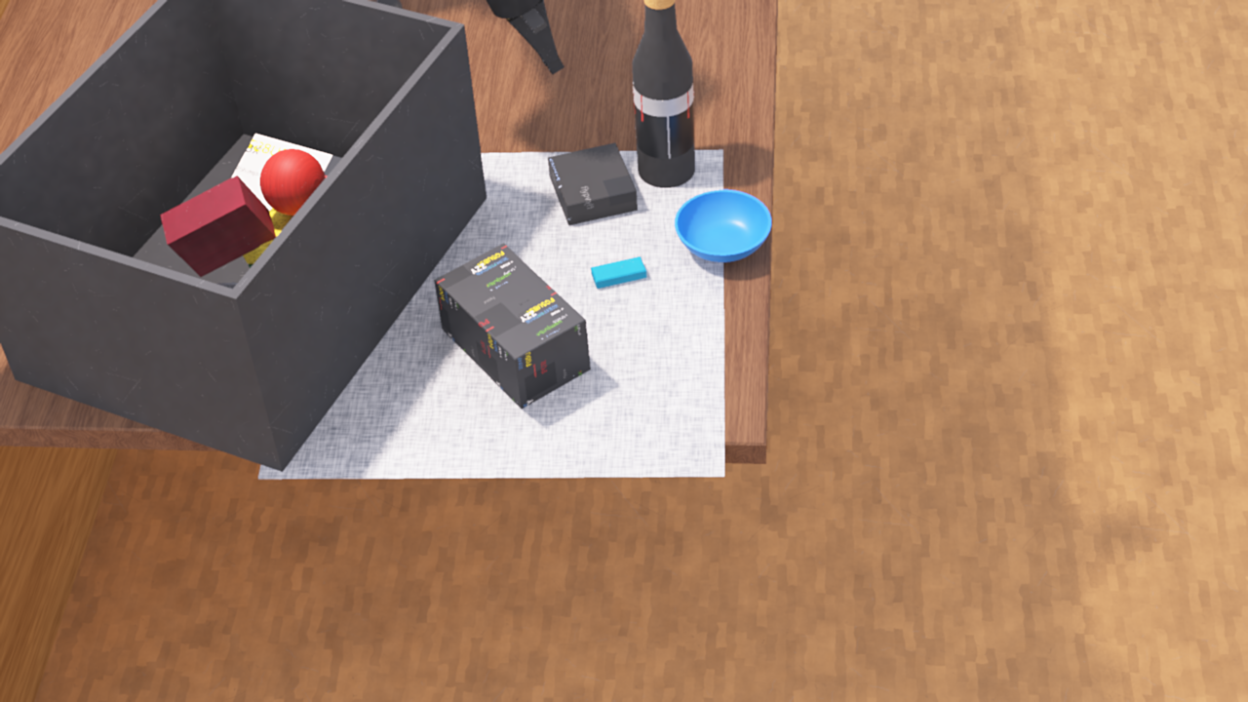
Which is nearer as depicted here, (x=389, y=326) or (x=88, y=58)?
(x=389, y=326)

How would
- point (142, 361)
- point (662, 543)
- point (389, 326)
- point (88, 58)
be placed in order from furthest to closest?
1. point (662, 543)
2. point (88, 58)
3. point (389, 326)
4. point (142, 361)

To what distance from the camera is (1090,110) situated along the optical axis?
121.07 inches

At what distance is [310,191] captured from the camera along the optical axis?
1823 millimetres

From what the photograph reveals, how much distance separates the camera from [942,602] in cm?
242.5

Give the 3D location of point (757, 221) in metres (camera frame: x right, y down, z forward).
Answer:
(0.133, -0.129, 1.919)

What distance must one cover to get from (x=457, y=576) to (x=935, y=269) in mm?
865

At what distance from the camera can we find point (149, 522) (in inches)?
101.38

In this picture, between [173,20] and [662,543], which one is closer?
[173,20]

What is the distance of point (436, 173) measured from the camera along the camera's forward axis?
185.9cm

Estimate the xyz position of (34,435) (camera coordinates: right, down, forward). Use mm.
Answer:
(-551, 79, 1800)

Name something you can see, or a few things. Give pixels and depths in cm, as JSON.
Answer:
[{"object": "box", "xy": [513, 325], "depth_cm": 175.9}]

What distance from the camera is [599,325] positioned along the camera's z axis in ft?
6.07

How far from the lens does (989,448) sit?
2.60m

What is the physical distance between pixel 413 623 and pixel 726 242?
78.5 cm

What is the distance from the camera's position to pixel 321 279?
1.71m

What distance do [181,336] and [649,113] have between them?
0.53 meters

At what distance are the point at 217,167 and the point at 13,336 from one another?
34.0cm
